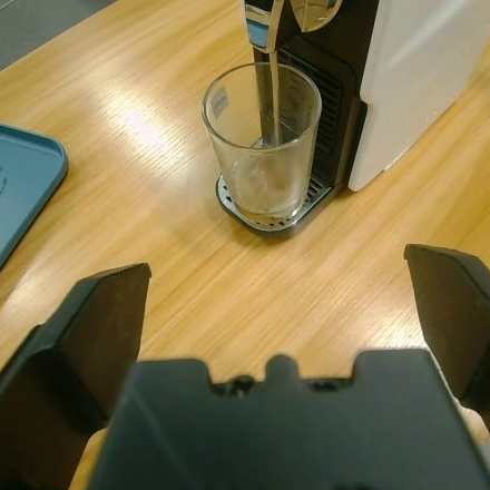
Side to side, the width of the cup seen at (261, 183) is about 7 cm.
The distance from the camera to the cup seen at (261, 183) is 22 cm.
